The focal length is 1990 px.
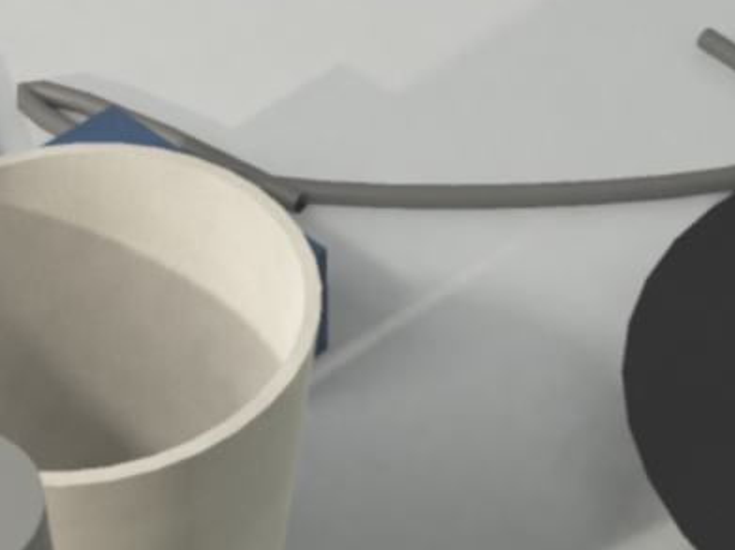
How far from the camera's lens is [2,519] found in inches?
10.41

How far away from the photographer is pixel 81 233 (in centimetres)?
40.6

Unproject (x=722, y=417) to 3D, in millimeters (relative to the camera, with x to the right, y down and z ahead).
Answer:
(83, 34, 477)

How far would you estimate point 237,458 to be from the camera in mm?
346

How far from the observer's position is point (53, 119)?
56.9 centimetres

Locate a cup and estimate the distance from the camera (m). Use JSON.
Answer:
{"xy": [108, 368], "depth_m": 0.427}

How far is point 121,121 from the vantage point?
523 mm

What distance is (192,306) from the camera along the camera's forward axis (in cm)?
41.2

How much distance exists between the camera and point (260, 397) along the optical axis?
1.134ft

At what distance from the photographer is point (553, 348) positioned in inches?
20.07
